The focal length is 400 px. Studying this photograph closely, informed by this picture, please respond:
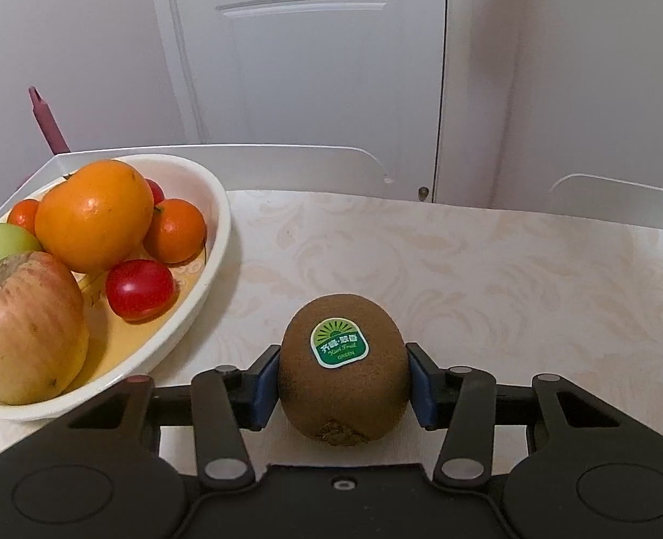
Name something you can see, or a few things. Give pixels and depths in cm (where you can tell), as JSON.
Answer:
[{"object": "red-yellow apple", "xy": [17, 326], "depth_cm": 12.0}, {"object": "brown kiwi", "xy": [343, 390], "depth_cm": 12.3}, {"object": "white oval bowl", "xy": [211, 288]}, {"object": "pale floral cloth", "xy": [512, 277], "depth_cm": 20.1}, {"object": "white door", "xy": [307, 51], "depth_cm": 99.9}]

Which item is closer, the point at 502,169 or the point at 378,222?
the point at 378,222

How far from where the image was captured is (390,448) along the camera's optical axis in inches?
5.67

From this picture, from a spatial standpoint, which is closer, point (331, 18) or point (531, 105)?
point (531, 105)

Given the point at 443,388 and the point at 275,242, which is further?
the point at 275,242

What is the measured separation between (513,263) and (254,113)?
1134mm

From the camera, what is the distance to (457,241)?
0.22m

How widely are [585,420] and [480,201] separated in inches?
50.08

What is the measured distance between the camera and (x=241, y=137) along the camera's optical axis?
124.4 cm

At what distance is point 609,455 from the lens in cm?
5.5

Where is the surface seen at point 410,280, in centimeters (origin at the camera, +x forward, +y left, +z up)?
(20.5, -4.1, -0.6)

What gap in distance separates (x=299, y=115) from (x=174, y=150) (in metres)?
0.98

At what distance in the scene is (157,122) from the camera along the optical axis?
3.588 ft

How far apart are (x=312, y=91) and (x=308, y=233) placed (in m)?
0.98

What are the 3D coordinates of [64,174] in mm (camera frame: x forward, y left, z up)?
(274, 223, 78)

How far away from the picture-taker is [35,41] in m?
0.57

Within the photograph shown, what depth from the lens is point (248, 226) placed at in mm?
244

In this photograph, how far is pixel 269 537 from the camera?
1.85 inches
